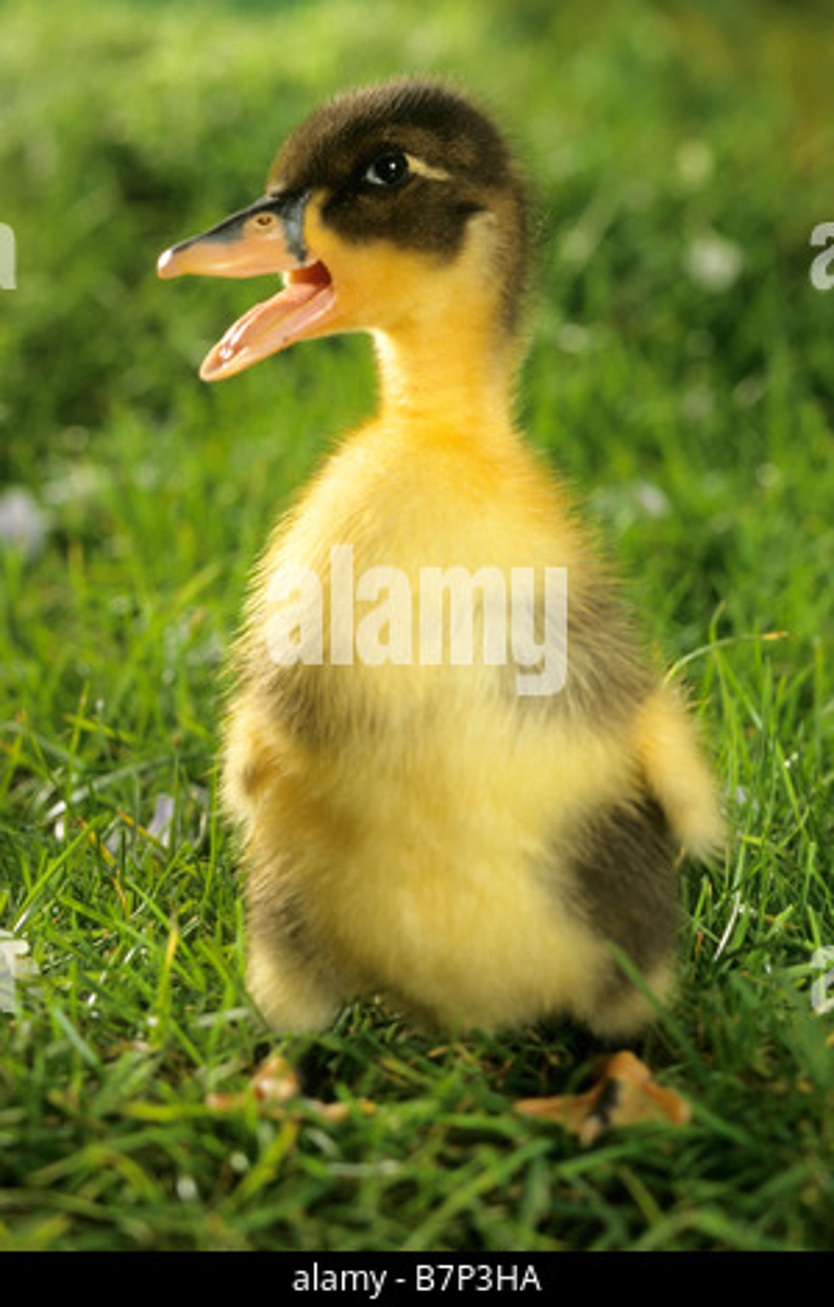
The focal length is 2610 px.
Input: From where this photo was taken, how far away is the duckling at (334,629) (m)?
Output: 0.349 m
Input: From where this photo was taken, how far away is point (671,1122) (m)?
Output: 0.355 m
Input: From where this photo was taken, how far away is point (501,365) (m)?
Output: 0.364 m
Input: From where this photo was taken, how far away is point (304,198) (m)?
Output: 0.357 m
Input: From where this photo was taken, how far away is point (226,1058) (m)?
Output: 0.371 m
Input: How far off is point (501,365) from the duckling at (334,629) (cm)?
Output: 4.6 cm
